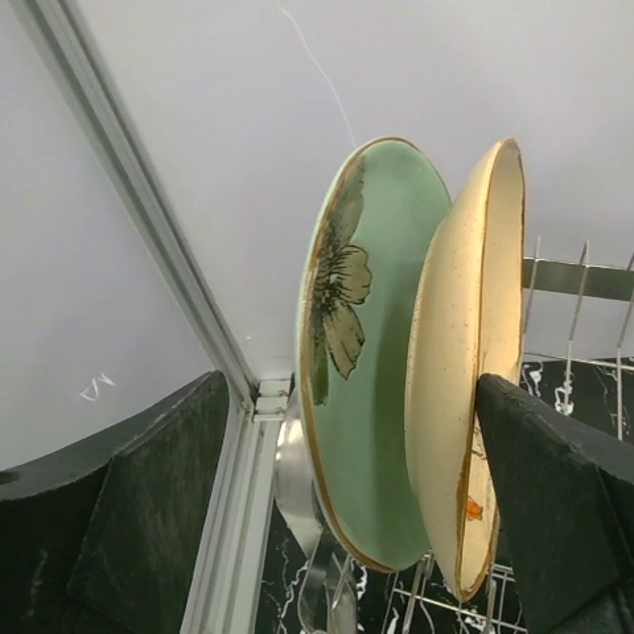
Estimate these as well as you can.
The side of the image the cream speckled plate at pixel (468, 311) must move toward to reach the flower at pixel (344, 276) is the left.
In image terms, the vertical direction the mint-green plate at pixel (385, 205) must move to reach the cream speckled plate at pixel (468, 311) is down.
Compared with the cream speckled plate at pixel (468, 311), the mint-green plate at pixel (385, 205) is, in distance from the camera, farther.
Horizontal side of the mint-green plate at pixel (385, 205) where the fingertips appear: left
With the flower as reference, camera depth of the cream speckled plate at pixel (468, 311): closer.
